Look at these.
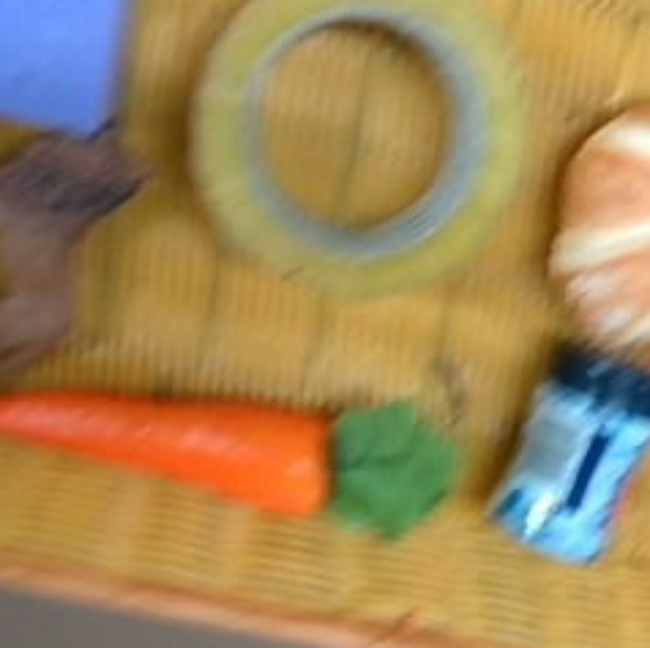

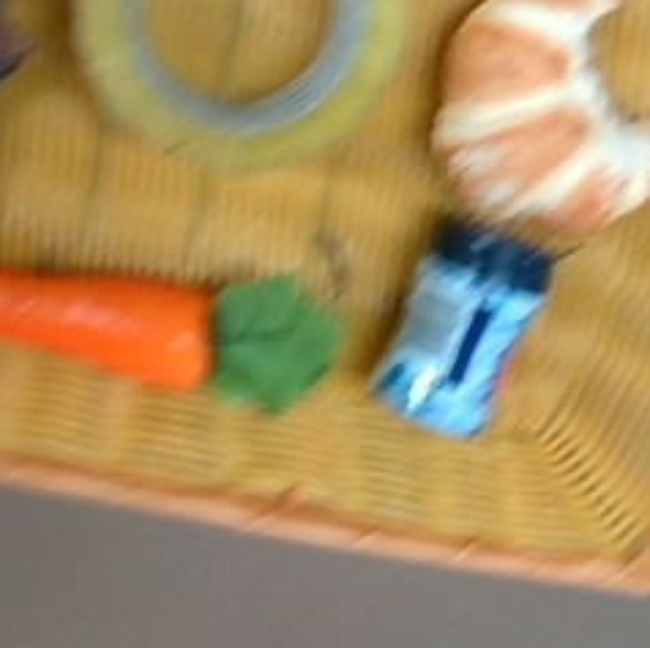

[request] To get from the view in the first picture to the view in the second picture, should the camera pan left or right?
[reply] right
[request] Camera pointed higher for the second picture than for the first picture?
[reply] no
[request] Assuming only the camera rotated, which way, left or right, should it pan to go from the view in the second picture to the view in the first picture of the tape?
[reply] left
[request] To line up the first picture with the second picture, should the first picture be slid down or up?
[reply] up
